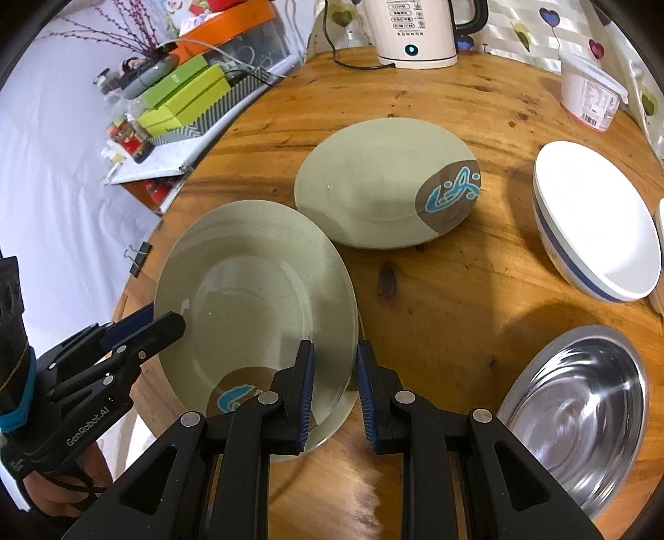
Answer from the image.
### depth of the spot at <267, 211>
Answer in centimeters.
It's 13.9 cm away.

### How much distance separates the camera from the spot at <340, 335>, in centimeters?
12.4 cm, roughly.

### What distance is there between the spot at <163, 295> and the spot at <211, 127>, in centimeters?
About 40.7 cm apart.

